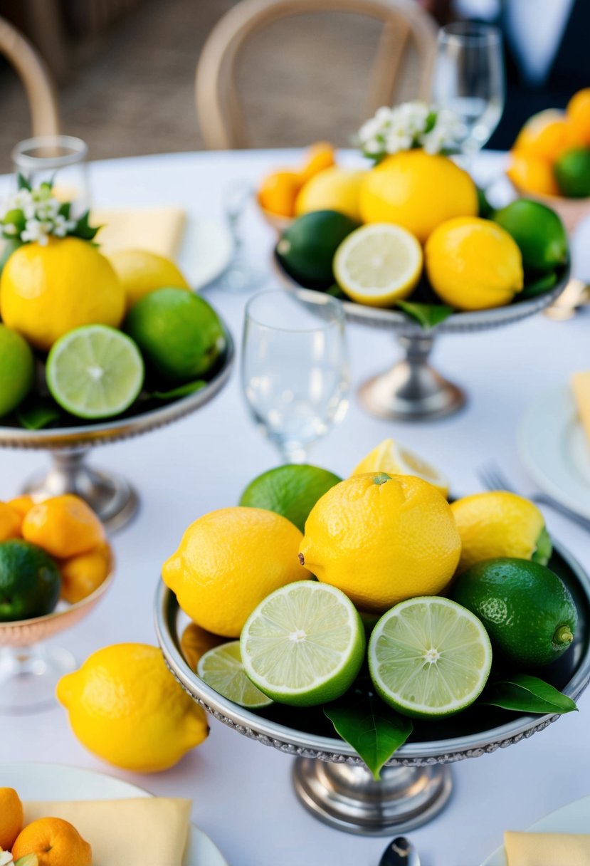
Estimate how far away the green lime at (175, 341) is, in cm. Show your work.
Edges: (151, 292), (206, 374)
True span: about 9.1 cm
Span in the image = sqrt((206 - 151)^2 + (374 - 292)^2) = 99 px
Focal length: about 920 px
Depth = focal length * true span / span in the image = 920 * 9.1 / 99 = 84.6 cm
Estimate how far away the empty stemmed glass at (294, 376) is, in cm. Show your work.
Edges: (285, 291), (285, 463)
True span: about 16.0 cm
Span in the image = 463 - 291 = 172 px
Depth = focal length * true span / span in the image = 920 * 16.0 / 172 = 85.6 cm
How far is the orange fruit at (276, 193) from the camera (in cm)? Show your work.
Edges: (283, 169), (283, 217)
True span: about 6.1 cm
Span in the image = 217 - 169 = 48 px
Depth = focal length * true span / span in the image = 920 * 6.1 / 48 = 116.9 cm
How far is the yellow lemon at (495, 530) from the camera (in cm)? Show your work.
Edges: (457, 530), (546, 530)
True span: about 6.0 cm
Span in the image = 546 - 457 = 89 px
Depth = focal length * true span / span in the image = 920 * 6.0 / 89 = 62.0 cm
